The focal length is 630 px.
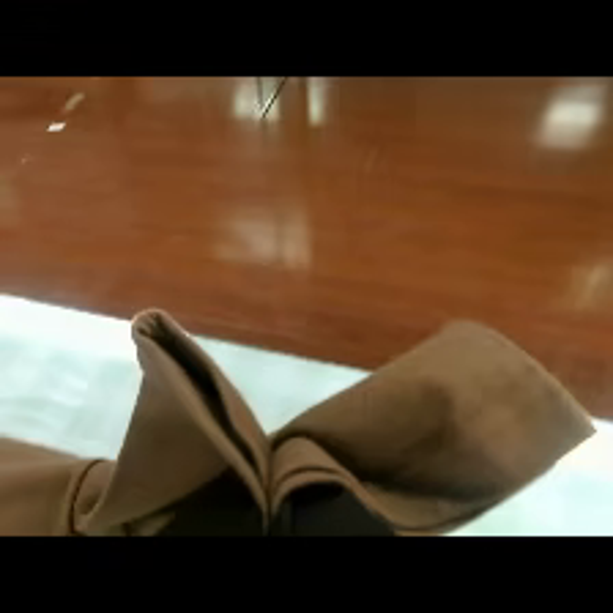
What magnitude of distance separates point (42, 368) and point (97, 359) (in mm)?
71

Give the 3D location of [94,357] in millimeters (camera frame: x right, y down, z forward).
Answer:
(-218, 21, 795)

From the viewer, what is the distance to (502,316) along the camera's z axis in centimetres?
75.8

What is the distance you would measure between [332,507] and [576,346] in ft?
2.20

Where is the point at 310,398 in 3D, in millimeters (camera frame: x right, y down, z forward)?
(52, 67, 730)

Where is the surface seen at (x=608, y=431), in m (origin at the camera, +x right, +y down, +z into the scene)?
(0.363, 0.096, 0.668)

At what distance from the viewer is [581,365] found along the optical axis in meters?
0.72

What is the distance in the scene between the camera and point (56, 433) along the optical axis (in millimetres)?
733

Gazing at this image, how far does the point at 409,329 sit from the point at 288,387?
164 mm

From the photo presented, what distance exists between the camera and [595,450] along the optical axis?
0.67 meters

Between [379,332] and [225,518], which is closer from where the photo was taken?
[225,518]

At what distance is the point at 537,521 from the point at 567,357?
0.20m

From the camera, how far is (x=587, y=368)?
714 millimetres

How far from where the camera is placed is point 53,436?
73.2 centimetres

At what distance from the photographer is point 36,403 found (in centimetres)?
76.1

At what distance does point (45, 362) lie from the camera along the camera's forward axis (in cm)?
79.9

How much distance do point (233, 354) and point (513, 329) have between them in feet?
1.10

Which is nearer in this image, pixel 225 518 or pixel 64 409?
pixel 225 518

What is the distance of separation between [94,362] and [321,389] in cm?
28.7

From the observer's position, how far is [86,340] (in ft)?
2.67
